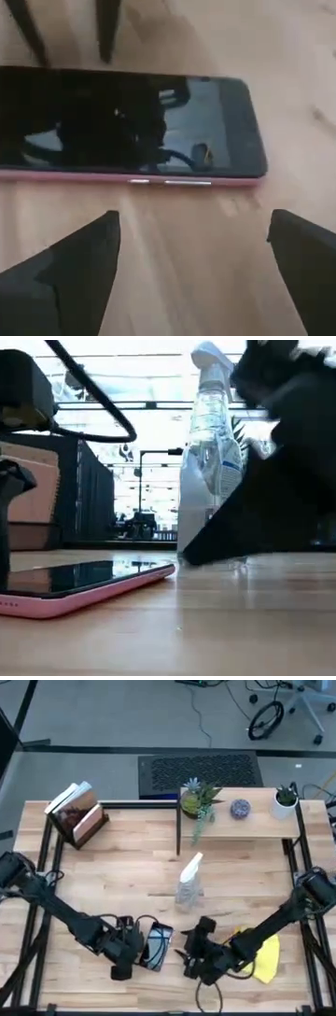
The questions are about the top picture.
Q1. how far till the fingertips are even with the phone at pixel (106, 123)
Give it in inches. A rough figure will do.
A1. That'd be 2 in.

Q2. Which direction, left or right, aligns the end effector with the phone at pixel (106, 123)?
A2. It's left for the phone at pixel (106, 123).

